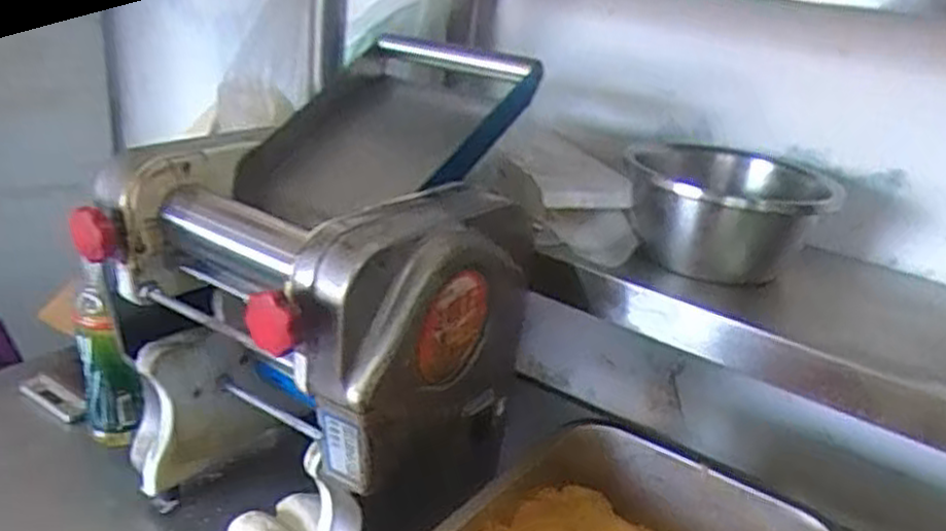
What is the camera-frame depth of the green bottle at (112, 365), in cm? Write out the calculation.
Edge pixels: (94, 263), (119, 446)
Actual size across the line of sight ~ 19.8 cm
Size in pixels = sqrt((119 - 94)**2 + (446 - 263)**2) = 185 px
Focal length ~ 780 px
Distance from the camera = focal length * actual size / size in pixels = 780 * 19.8 / 185 = 83.5 cm
